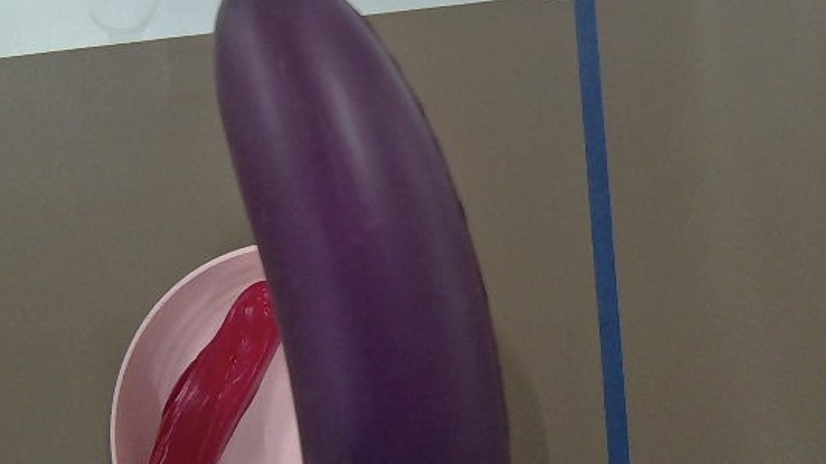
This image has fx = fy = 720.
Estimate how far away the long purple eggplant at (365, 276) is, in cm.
10.5
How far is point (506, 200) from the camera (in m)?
0.377
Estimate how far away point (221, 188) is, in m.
0.408
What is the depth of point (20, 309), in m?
0.431
